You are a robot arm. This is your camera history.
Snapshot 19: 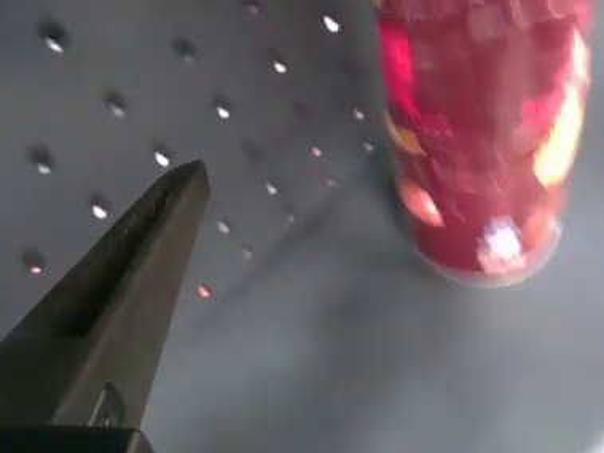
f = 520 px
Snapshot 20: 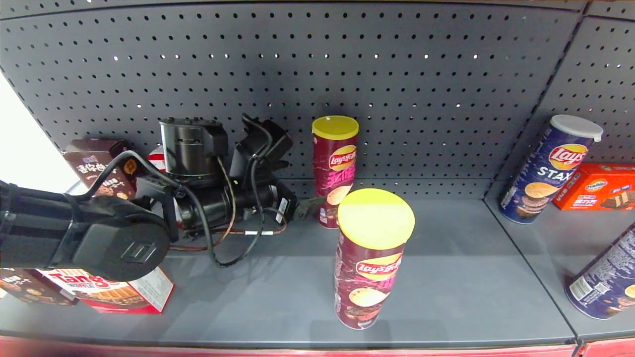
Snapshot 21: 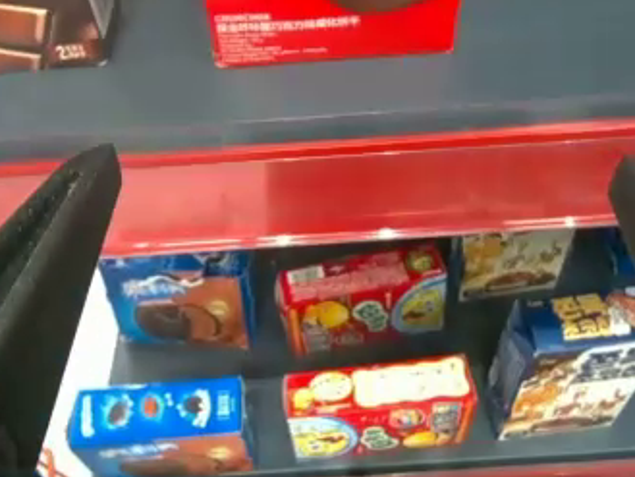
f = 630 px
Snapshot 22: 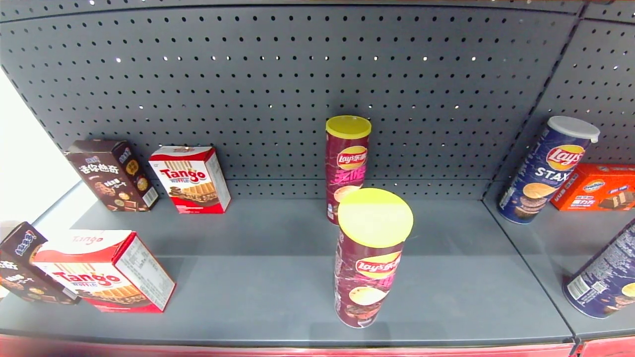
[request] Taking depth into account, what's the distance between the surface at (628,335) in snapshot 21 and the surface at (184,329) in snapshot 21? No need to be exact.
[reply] About 371 mm.
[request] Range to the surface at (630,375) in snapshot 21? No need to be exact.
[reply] That's 469 mm.
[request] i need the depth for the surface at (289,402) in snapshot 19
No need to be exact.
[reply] About 211 mm from the camera.
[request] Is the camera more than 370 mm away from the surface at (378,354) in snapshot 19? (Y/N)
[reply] N
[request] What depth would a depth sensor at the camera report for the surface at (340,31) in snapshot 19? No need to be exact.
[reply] It's about 190 mm away.
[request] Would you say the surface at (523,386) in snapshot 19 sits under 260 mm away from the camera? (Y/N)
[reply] Y
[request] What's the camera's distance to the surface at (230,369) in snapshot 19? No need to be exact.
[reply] About 224 mm.
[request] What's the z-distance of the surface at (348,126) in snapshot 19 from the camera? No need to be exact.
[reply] It's 228 mm away.
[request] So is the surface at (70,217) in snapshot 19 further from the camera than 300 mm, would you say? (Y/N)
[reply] N
